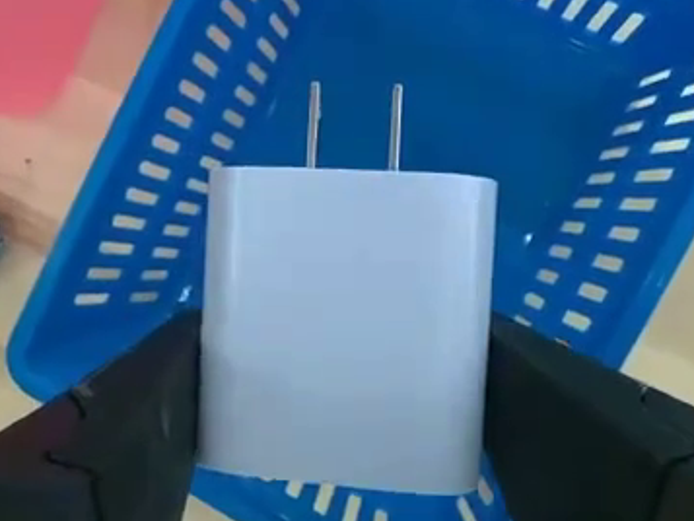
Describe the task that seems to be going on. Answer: The gripper seems to be putting a white charger into a blue basket or taking it out.
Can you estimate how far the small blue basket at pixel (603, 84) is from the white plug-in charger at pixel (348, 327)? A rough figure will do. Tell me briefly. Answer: Best guess: 12 cm.
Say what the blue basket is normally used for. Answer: It is normally used for holding or storing small items.
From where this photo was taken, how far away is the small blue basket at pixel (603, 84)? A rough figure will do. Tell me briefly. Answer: That's 18 cm.
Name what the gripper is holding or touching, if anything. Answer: The gripper is holding a white plug-in charger with two metal prongs.
